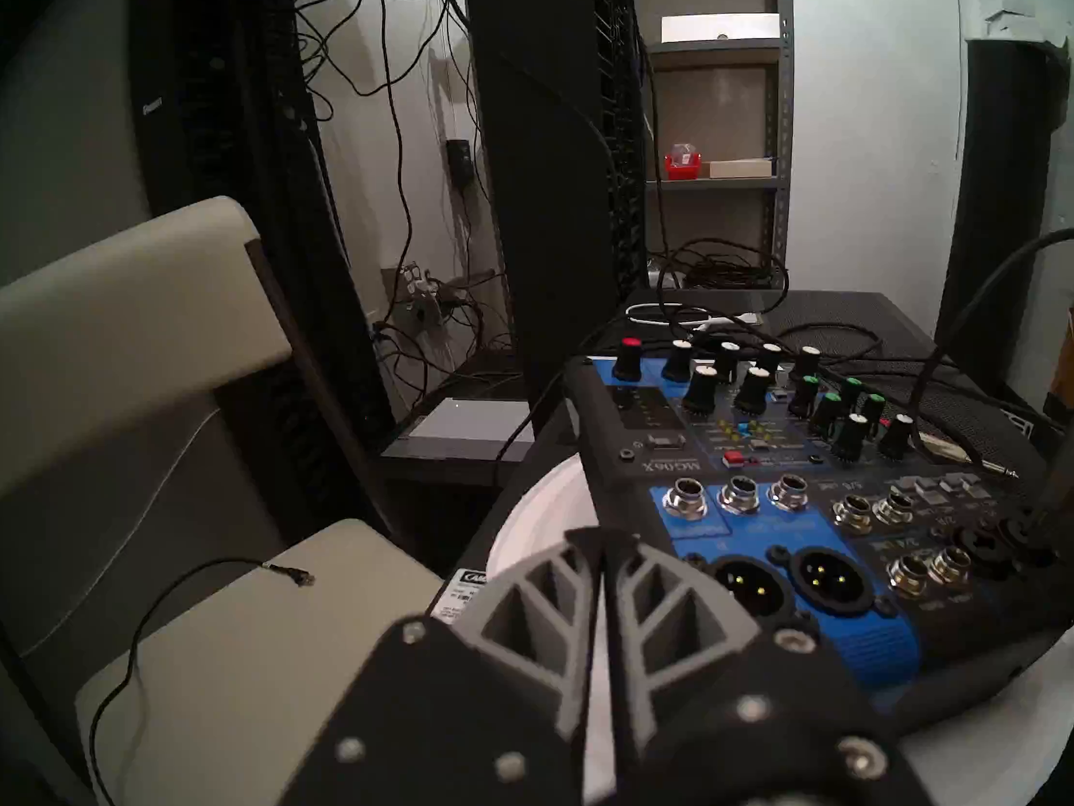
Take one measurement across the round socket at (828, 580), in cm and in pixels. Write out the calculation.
True size ≈ 2.1 cm
Opposite edges: (789, 565), (873, 599)
Size in pixels = √((873 - 789)² + (599 - 565)²) = 91 px
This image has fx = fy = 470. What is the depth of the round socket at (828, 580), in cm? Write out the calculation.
Depth = focal length · true size / size in pixels = 470 · 2.1 / 91 = 10.8 cm
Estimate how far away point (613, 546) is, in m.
0.109
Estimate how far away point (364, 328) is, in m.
1.075
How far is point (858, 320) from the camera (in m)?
0.497
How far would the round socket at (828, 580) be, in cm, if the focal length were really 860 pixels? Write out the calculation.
Depth = focal length · true size / size in pixels = 860 · 2.1 / 91 = 19.8 cm
